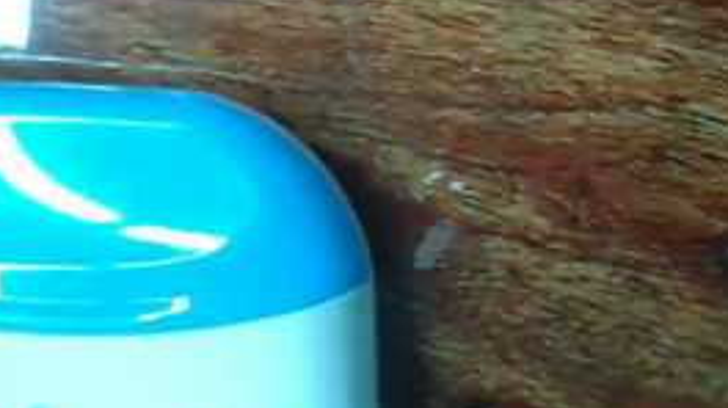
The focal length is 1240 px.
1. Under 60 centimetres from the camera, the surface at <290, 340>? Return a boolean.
True
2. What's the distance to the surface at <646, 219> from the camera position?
~27.9 centimetres
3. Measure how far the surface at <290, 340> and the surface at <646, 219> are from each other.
~8.5 centimetres
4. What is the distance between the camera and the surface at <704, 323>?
~28.3 centimetres
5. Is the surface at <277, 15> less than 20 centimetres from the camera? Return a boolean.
False
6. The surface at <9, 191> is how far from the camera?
~29.1 centimetres
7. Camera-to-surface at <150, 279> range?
~28.4 centimetres
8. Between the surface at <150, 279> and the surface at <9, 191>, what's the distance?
~3.9 centimetres
